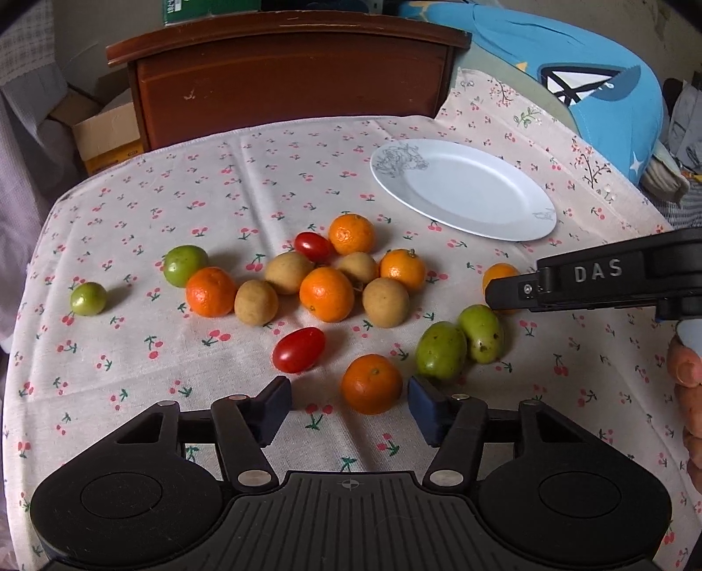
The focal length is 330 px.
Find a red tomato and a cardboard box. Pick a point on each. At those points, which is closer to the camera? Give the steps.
Red tomato: at (299, 349), depth ~ 16.8 cm
Cardboard box: at (105, 140), depth ~ 37.1 cm
Comparison: 16.8 < 37.1
Answer: red tomato
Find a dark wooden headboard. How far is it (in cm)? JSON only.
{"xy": [289, 74], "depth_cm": 34.1}
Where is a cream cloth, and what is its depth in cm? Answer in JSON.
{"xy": [218, 184], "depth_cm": 29.8}
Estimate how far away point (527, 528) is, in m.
0.042
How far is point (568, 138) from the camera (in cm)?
28.7
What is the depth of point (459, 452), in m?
0.070
